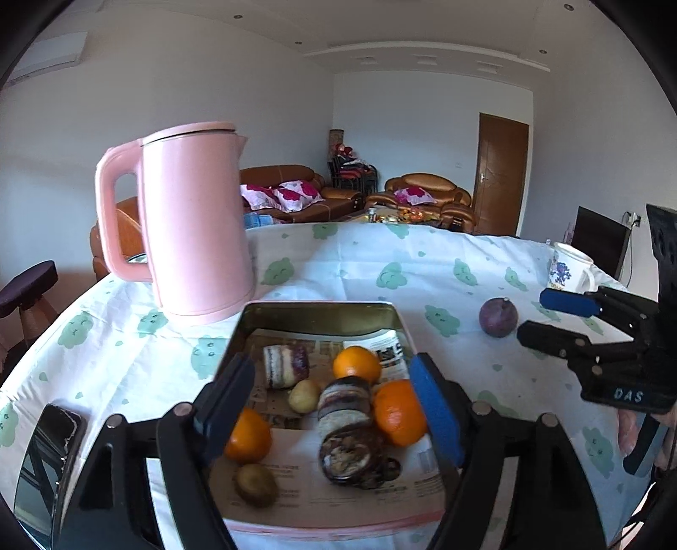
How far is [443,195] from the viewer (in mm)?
3371

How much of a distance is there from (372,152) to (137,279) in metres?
4.571

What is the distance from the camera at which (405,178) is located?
3643 millimetres

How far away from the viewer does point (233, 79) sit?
6.883 feet

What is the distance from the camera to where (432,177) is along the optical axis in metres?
3.492

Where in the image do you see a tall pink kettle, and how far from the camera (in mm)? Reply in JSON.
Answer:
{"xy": [194, 220], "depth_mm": 240}

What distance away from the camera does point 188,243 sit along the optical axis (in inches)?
9.72

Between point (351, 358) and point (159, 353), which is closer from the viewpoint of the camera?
point (351, 358)

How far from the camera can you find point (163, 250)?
242 millimetres

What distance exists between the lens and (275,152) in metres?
3.122

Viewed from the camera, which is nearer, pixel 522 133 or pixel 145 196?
pixel 145 196

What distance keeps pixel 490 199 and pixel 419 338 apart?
4.358 meters

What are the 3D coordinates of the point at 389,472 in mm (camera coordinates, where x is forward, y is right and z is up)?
(141, 40, -125)

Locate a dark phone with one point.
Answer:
[46, 457]

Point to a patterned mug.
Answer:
(569, 271)

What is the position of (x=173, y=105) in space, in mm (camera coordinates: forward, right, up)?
(1656, -1512, 1769)

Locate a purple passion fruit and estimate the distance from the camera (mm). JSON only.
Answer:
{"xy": [499, 316], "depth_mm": 254}

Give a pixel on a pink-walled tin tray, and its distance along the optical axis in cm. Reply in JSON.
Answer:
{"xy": [321, 309], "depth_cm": 25.5}

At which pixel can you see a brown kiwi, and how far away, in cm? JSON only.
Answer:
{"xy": [256, 484], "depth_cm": 11.5}

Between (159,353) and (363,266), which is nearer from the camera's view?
(159,353)

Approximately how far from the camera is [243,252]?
31.3cm

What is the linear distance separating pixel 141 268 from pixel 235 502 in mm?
274

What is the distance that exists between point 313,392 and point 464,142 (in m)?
4.508
